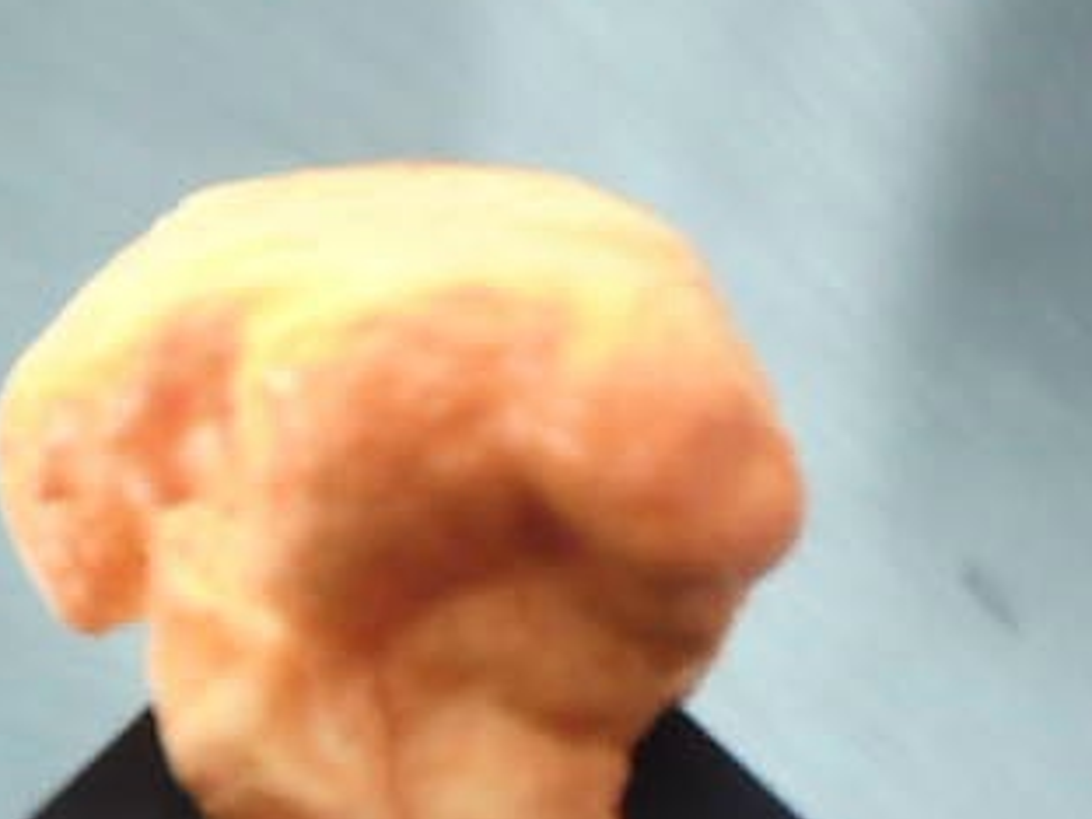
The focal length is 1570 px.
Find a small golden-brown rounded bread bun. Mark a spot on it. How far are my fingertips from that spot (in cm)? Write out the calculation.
Where the fingertips would meet: at (415, 661), depth ≈ 12.3 cm
Small golden-brown rounded bread bun: at (411, 551), depth ≈ 7.9 cm
Ahead = object depth − fingertip depth = 7.9 − 12.3 = -4.4 cm
Right of the fingertips ≈ -0.1 cm
Down from the fingertips ≈ -1.6 cm
Straight-line distance = √(ahead² + right² + down²) = √((-4.4)² + (-0.1)² + (-1.6)²) = 4.7 cm
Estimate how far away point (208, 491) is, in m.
0.08
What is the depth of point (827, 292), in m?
0.25
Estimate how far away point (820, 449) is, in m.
0.25
